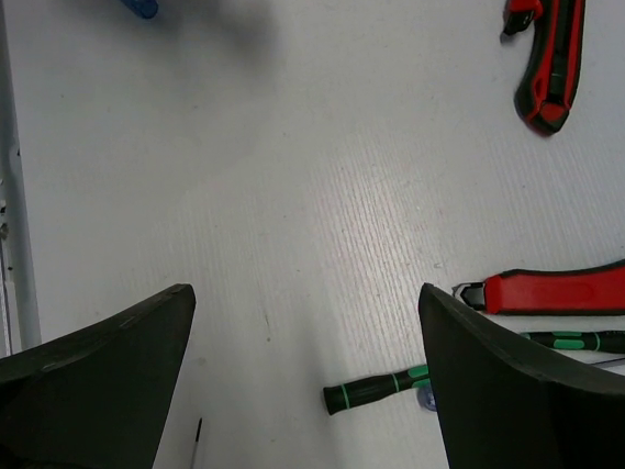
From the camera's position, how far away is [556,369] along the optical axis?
0.251 feet

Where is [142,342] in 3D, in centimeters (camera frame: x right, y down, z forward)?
(-4.3, 2.7, 10.9)

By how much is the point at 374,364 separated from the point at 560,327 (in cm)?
13.7

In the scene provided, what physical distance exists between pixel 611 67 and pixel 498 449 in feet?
1.23

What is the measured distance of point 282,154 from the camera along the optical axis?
326 millimetres

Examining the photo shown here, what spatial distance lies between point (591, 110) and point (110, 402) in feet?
1.26

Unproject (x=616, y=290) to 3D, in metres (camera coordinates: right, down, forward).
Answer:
(0.209, 0.038, 0.285)

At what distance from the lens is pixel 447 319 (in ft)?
0.39

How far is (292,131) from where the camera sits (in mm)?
330

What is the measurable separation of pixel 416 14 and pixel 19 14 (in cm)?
31.8

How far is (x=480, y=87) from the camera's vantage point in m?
0.34

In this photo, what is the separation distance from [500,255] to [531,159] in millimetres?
80

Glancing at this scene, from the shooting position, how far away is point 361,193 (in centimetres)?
32.0

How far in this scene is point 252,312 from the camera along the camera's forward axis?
302mm

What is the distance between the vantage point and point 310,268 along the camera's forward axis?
0.31 meters

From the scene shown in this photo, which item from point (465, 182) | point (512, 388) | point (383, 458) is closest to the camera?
point (512, 388)

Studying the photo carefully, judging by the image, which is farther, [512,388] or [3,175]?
[3,175]

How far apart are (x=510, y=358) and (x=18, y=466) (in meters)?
0.09

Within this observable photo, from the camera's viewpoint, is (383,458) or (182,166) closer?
(383,458)

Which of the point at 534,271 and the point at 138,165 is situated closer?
the point at 534,271

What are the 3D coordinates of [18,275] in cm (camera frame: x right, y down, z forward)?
(-20.9, 2.9, 30.6)

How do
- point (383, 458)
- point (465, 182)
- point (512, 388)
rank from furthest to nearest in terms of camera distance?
point (465, 182), point (383, 458), point (512, 388)

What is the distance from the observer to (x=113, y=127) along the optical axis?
330mm
